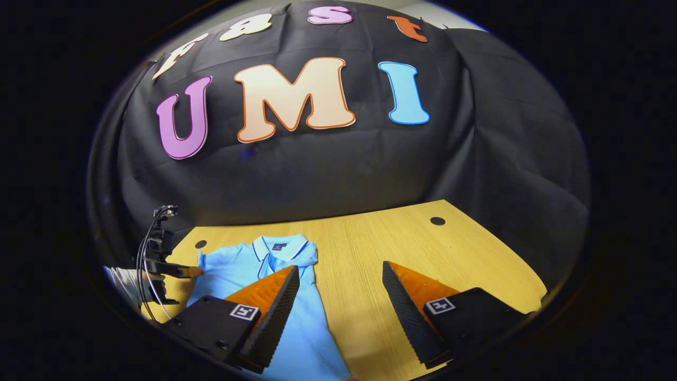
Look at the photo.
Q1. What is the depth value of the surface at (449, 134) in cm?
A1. Around 55.1 centimetres.

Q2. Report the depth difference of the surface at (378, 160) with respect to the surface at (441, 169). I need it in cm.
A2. Around -8.1 centimetres.

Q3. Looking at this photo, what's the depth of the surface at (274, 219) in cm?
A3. Around 56.5 centimetres.

